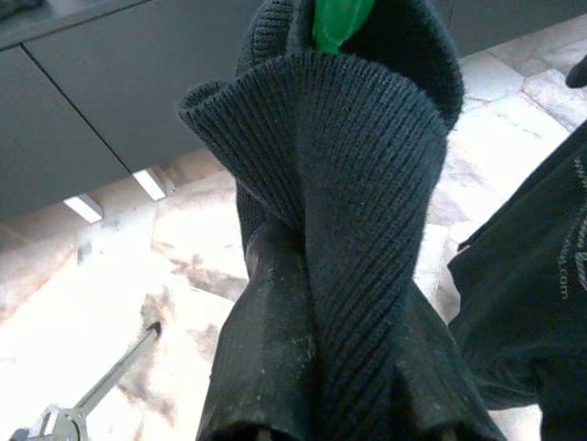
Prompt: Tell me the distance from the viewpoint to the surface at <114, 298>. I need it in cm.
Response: Roughly 88.9cm

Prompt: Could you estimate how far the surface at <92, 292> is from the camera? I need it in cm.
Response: Roughly 90.5cm

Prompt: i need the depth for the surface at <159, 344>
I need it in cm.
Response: Roughly 81.4cm

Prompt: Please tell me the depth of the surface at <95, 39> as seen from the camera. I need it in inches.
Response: Roughly 21.6in

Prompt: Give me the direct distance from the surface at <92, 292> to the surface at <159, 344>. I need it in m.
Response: Roughly 0.243m

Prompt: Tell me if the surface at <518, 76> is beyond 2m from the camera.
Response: No

